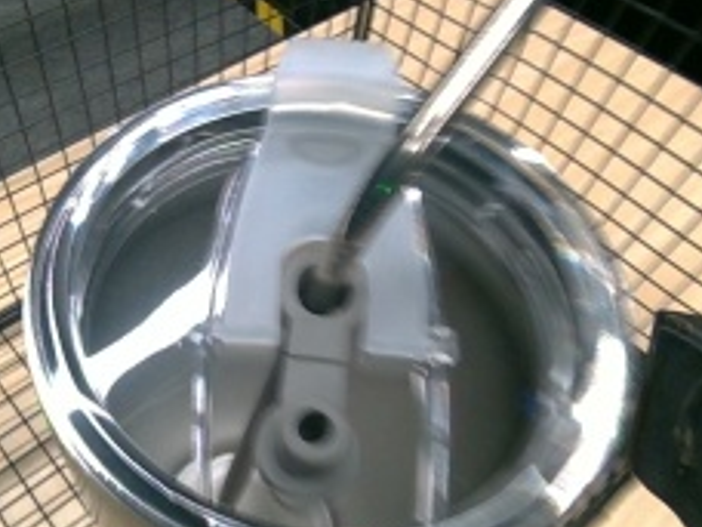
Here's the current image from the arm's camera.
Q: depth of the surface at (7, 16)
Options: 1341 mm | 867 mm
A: 1341 mm
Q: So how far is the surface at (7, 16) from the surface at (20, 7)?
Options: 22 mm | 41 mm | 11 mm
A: 41 mm
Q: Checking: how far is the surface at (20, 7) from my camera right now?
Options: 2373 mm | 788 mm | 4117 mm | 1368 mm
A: 1368 mm
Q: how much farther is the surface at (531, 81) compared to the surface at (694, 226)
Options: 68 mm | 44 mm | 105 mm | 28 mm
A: 68 mm
